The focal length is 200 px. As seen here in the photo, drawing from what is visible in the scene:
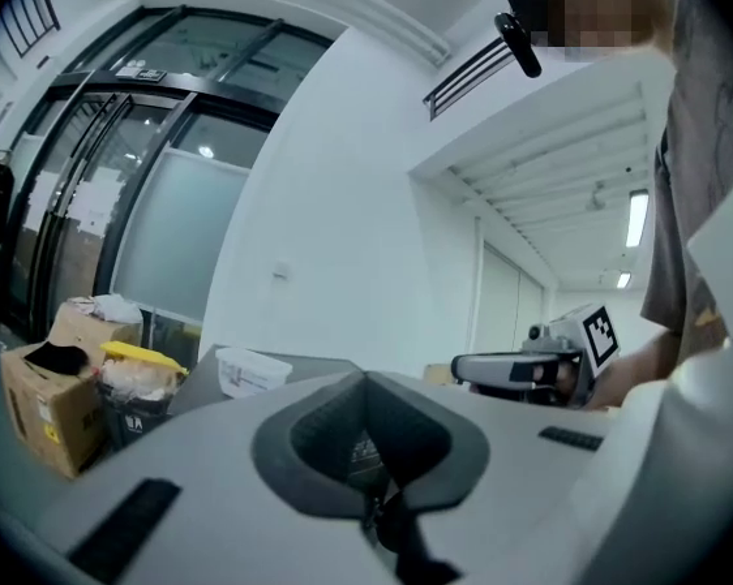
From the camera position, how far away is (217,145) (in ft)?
3.845

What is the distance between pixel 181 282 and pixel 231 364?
1.280 m

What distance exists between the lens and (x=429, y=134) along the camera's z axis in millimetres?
1377

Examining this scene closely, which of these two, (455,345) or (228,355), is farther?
(455,345)

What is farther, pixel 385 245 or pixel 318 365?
pixel 385 245

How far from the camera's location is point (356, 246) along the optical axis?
134.6 centimetres

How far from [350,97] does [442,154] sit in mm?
1015

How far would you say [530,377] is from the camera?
0.140 metres

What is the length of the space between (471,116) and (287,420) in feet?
5.699

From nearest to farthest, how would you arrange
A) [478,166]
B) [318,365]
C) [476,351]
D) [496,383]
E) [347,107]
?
[496,383] → [318,365] → [347,107] → [478,166] → [476,351]

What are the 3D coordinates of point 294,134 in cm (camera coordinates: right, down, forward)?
(-51.4, -111.5, 109.4)

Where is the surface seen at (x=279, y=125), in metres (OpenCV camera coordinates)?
(-0.615, -1.175, 1.040)

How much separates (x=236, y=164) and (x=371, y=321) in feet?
5.569

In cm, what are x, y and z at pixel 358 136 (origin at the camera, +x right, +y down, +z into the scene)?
(-6.5, -129.2, 133.9)

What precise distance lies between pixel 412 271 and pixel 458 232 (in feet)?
2.739

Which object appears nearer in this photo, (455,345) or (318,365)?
(318,365)

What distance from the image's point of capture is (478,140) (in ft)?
3.476

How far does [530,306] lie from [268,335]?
456.8 cm

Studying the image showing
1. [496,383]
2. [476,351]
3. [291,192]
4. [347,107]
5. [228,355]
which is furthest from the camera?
[476,351]

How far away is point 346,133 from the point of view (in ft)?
4.226

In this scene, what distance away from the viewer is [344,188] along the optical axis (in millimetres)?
1295

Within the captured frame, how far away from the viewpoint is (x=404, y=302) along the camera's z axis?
155.7 centimetres

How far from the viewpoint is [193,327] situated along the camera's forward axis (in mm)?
1129
